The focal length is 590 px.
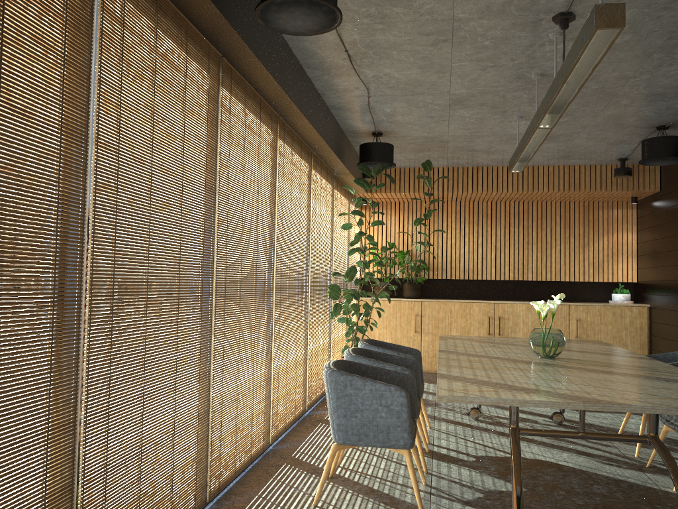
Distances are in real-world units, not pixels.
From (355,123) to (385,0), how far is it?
3163 mm

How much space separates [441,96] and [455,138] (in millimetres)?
1834

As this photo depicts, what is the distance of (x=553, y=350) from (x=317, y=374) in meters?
3.32

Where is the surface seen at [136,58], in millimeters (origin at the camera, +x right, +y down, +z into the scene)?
(-1014, -981, 2943)

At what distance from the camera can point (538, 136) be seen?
5319 millimetres

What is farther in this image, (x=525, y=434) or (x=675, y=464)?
(x=525, y=434)

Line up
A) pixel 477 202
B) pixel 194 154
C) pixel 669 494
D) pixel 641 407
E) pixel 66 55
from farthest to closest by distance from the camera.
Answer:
pixel 477 202, pixel 669 494, pixel 194 154, pixel 641 407, pixel 66 55

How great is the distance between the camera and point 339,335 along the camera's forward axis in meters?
8.96

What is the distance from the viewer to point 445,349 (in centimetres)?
542

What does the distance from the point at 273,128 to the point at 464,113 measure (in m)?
2.50

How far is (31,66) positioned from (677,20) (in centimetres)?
434

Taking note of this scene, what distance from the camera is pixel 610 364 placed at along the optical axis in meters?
4.61

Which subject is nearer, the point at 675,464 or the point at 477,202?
the point at 675,464

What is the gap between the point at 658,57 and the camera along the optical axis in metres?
5.00

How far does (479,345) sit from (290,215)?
230cm

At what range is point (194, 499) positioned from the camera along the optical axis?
12.2 feet

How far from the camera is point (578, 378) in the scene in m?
3.83

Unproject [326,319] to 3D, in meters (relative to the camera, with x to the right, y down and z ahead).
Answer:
(-0.17, 0.87, 7.92)

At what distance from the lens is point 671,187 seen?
8.77 m

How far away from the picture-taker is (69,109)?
7.94 feet

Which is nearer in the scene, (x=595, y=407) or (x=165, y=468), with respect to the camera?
(x=595, y=407)

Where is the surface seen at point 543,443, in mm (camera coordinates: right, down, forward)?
(2004, 1842, 5742)

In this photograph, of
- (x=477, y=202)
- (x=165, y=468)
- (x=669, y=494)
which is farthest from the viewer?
(x=477, y=202)
